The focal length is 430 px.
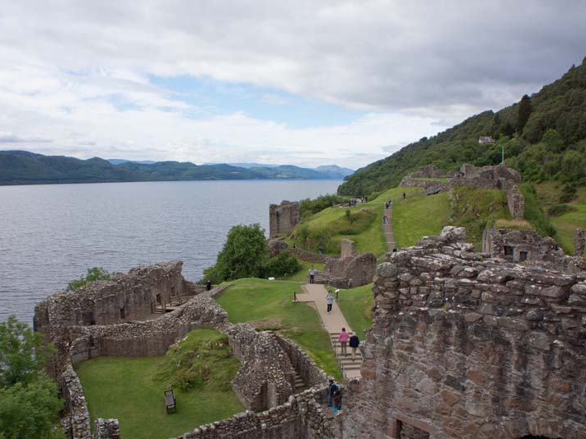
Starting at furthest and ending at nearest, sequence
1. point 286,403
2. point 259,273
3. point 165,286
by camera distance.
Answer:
1. point 259,273
2. point 165,286
3. point 286,403

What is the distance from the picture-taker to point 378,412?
8.52 m

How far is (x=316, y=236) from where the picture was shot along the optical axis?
56.5m

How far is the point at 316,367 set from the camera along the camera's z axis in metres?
18.3

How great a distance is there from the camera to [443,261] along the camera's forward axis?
25.6ft

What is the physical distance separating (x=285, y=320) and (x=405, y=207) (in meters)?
34.7

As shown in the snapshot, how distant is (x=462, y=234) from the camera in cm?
970

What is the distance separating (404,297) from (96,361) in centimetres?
2157

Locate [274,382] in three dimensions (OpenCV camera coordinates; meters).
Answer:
(-0.73, 6.51, 17.19)

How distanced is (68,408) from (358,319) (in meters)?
15.1

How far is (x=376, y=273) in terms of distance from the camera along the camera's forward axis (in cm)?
858

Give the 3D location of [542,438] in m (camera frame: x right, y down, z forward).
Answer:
(4.22, 3.71, 7.41)

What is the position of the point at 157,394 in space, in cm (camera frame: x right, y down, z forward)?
(-614, 789, 1931)

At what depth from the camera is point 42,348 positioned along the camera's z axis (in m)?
22.5

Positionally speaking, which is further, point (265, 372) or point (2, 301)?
point (2, 301)

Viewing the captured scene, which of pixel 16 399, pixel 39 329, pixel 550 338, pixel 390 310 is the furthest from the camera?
pixel 39 329

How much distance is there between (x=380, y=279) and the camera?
8351 mm

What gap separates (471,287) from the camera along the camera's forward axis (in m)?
7.24

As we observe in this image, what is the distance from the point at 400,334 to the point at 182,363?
15.6m

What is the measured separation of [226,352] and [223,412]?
3.69 m

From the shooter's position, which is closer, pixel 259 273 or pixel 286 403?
pixel 286 403

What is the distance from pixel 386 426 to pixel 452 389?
176 cm
